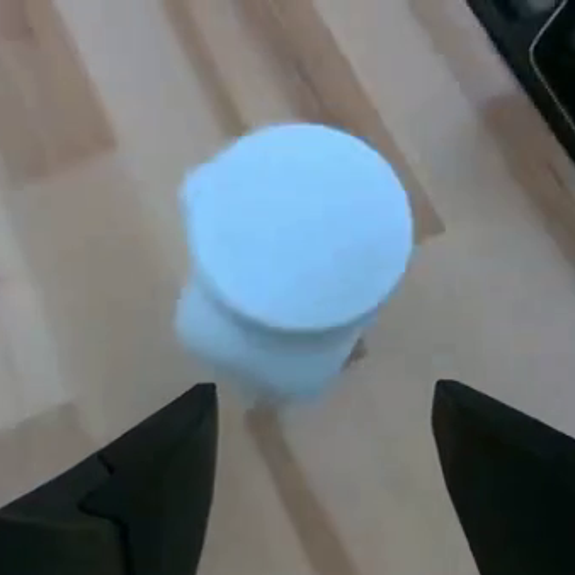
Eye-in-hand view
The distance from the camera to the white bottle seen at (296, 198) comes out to 94 millimetres.
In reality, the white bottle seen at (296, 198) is 39 millimetres wide.
